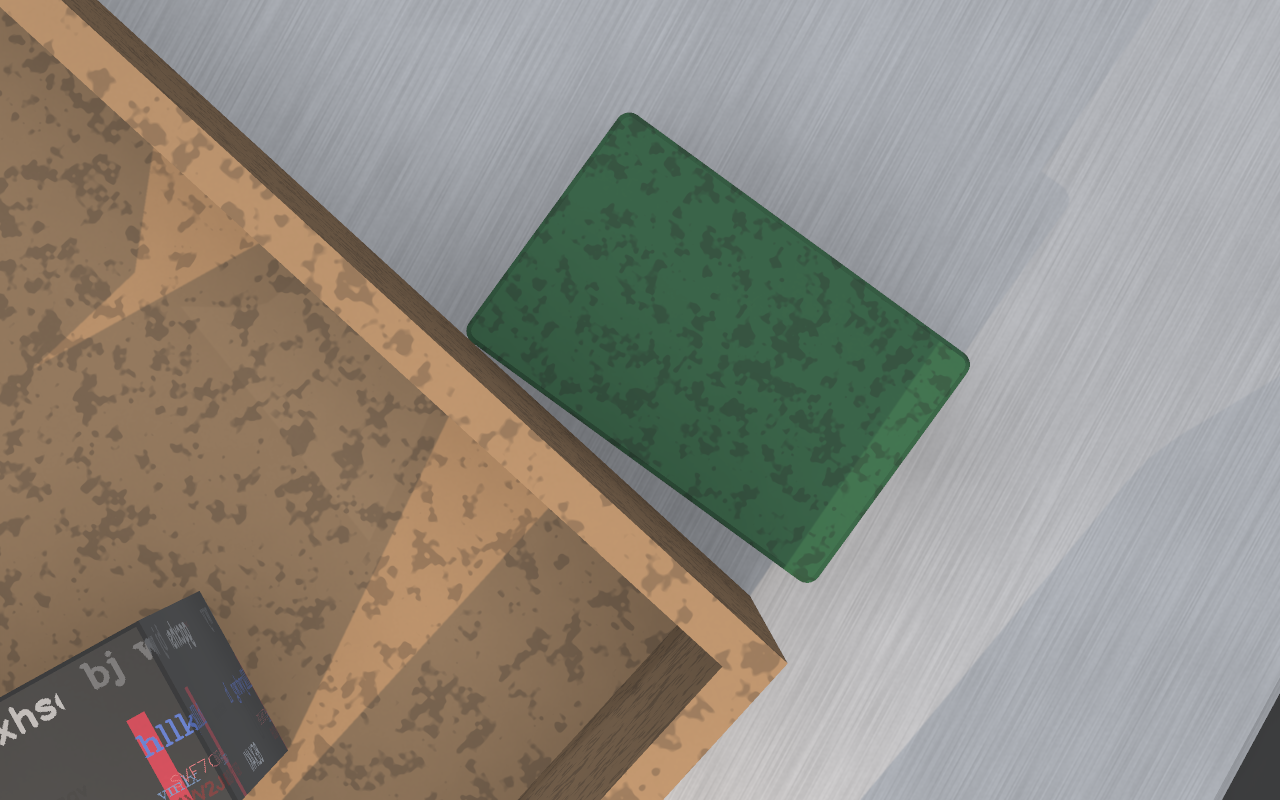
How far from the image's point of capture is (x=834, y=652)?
70.9 centimetres

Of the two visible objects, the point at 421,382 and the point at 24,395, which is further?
the point at 24,395

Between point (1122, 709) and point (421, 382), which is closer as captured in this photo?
point (421, 382)

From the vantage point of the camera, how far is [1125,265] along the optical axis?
70.9 cm

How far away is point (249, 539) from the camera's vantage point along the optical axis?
706 mm

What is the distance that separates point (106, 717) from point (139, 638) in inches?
0.61

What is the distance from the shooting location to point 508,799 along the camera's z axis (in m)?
0.706

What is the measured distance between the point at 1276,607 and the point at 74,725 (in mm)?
253

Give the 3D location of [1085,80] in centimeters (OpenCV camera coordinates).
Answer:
(9.3, -6.7, 70.9)

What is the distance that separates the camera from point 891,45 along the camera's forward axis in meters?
0.709

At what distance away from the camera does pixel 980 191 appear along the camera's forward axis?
0.709m

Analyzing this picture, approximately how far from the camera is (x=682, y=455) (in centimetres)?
67.1

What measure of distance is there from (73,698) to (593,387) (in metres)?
0.122

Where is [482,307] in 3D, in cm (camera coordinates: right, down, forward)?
(-3.1, -1.8, 67.1)

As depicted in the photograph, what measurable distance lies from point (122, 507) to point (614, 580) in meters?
0.103

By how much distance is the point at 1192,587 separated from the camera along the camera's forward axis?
2.327ft
